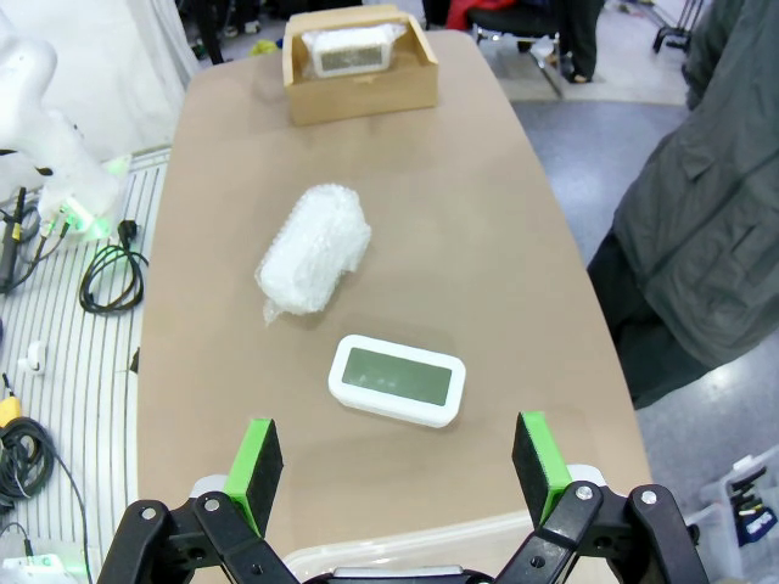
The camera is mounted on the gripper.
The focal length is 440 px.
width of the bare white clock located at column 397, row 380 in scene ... 75 millimetres
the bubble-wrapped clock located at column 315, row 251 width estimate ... 88 millimetres
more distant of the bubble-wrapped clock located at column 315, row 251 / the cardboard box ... the cardboard box
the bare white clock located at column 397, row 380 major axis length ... 136 millimetres
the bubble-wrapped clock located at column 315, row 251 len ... 183 millimetres
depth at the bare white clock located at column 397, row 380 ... 444 millimetres
